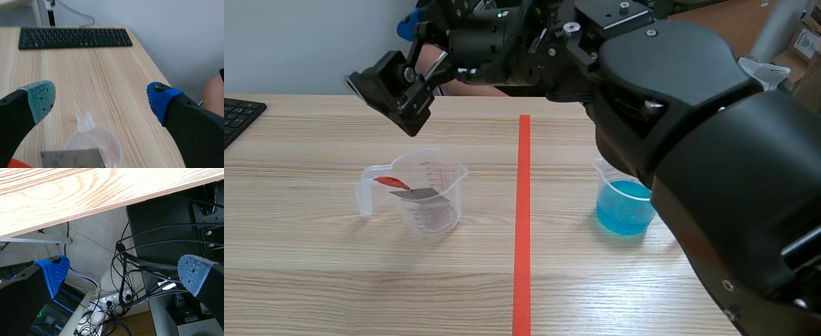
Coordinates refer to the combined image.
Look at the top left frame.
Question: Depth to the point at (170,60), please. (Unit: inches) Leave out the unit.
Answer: 27.2

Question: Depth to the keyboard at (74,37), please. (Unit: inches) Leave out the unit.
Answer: 20.4

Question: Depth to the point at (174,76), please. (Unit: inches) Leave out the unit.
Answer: 29.4

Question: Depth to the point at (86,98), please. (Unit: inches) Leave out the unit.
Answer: 14.7

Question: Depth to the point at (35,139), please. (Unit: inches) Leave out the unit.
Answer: 11.4

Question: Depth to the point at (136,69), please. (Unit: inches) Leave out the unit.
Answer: 19.1

